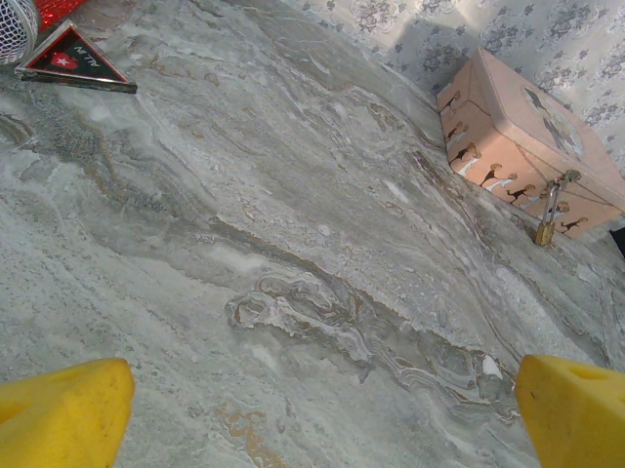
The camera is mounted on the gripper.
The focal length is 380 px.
- Tapping the pink box located at (513, 140) on its right edge sends it which way, away from the centre or toward the centre of the image?
- toward the centre
- If this photo were printed mirror-reversed across a two-page spread, which page would the small triangular card located at (65, 58) be on, left or right?
- right
